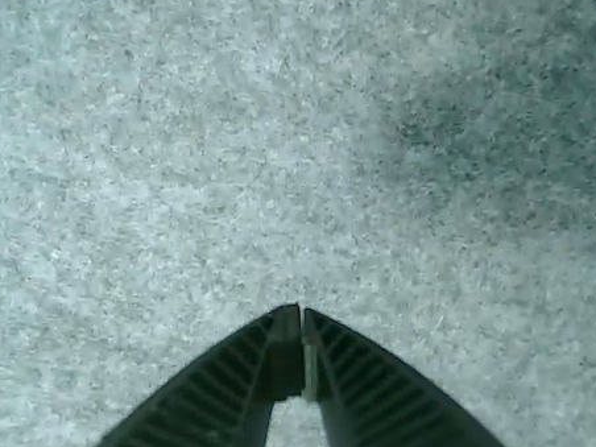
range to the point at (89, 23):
6.7 inches
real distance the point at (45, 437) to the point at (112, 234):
3.2 inches
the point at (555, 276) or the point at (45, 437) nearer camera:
the point at (555, 276)
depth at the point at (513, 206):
6.7 inches
